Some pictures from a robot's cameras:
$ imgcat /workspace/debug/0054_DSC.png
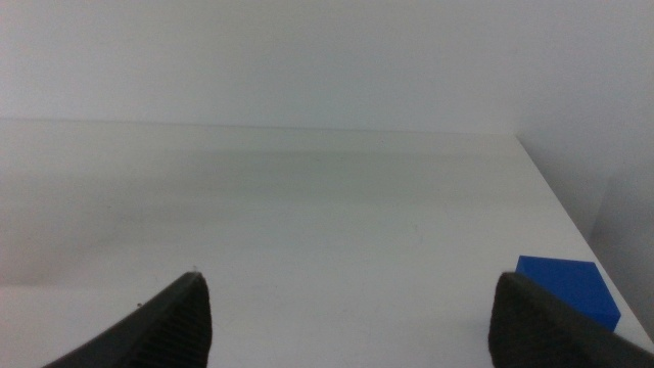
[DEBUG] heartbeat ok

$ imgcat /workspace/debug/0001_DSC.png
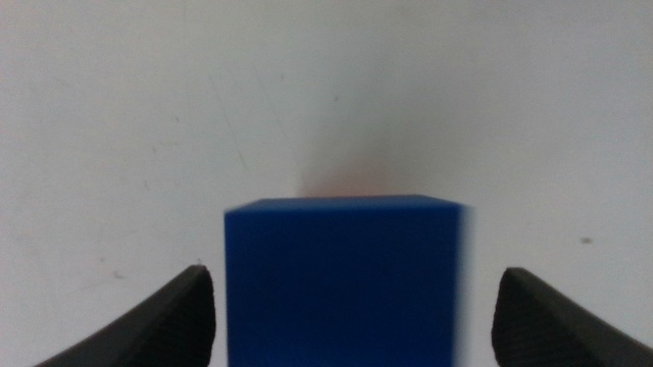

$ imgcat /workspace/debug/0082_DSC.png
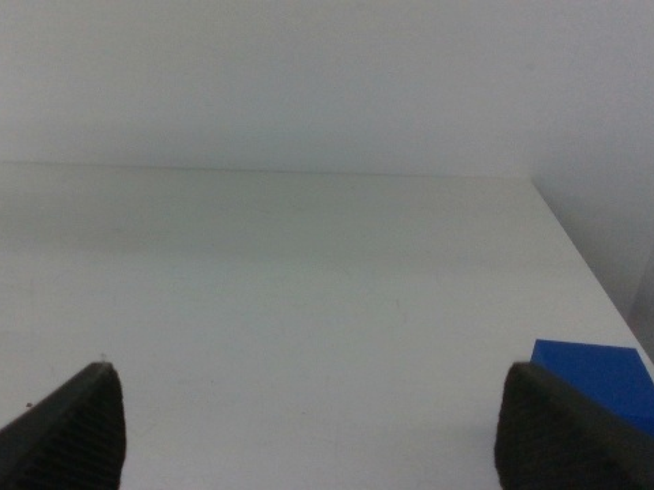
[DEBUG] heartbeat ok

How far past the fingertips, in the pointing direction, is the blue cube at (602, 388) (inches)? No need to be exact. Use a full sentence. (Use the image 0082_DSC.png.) The forward distance from the fingertips along the gripper's pointing direction to the blue cube at (602, 388) is 6 inches.
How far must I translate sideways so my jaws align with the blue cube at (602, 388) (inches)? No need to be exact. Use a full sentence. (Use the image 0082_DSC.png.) The horizontal offset in the image from the tool tip to the blue cube at (602, 388) is 5 inches to the right.
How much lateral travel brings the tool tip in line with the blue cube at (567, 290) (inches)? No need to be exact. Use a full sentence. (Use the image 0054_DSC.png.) To be in line with the blue cube at (567, 290), the fingertips should slide 5 inches to the right.
